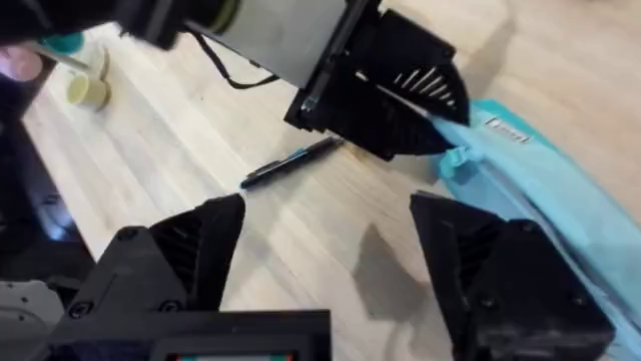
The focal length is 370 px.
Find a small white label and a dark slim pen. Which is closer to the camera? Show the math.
Small white label: at (495, 123), depth ≈ 29.0 cm
Dark slim pen: at (278, 166), depth ≈ 41.8 cm
Depths: 29.0 < 41.8
Answer: small white label
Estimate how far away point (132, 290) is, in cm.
11.6
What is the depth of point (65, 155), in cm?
63.4
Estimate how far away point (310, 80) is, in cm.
22.4
